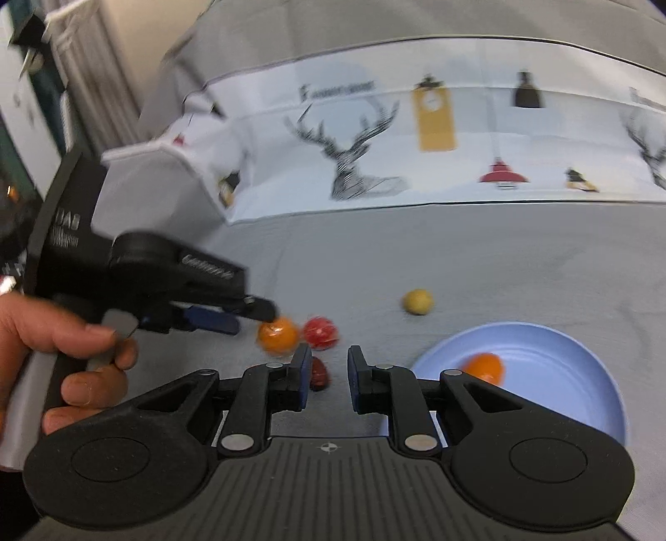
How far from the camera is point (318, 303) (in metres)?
0.341

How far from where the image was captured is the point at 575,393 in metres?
0.186

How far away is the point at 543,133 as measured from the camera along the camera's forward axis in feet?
1.281

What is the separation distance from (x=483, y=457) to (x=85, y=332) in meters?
0.181

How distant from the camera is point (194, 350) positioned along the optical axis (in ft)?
1.090

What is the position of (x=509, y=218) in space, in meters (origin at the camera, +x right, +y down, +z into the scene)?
(0.238, -0.080, 0.358)

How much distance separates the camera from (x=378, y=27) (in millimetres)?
385

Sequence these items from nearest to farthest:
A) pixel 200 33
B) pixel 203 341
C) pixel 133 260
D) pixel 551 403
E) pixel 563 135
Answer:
1. pixel 133 260
2. pixel 551 403
3. pixel 203 341
4. pixel 563 135
5. pixel 200 33

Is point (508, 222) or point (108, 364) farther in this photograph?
point (508, 222)

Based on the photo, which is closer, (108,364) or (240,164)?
(108,364)

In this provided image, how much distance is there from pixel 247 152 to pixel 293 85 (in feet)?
0.494

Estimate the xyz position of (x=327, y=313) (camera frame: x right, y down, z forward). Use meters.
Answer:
(-0.003, 0.036, 0.328)

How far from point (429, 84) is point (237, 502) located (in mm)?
548

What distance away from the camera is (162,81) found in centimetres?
53.0

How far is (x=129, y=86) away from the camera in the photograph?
677mm

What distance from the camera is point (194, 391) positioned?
78 mm

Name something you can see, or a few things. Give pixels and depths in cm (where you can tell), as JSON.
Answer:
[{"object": "small yellow fruit", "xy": [417, 302], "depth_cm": 29.6}, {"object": "dark red date", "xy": [319, 373]}, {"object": "light blue plate", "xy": [562, 366], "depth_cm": 20.4}, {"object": "orange fruit", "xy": [278, 336], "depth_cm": 28.5}, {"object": "red fruit", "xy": [319, 332], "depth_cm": 28.7}]

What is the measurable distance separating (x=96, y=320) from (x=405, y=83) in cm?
52.0
